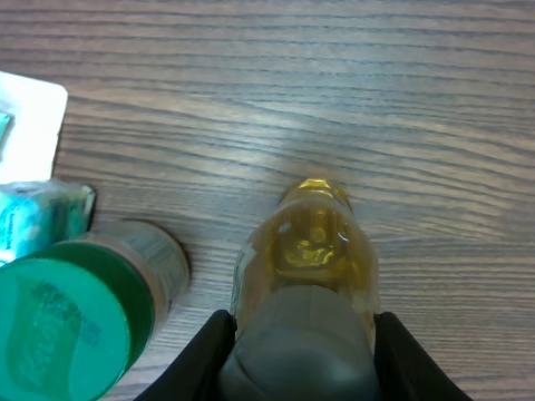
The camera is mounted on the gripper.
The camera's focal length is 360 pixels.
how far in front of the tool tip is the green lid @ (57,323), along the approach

~35 millimeters

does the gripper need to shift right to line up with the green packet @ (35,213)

no

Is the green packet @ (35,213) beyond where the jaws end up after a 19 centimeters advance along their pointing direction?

no

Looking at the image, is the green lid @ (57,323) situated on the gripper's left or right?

left

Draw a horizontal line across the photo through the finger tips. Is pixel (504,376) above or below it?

below

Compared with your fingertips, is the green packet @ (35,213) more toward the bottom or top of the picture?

top

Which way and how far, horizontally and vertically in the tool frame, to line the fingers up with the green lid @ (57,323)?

102 millimeters to the left / 32 millimeters down

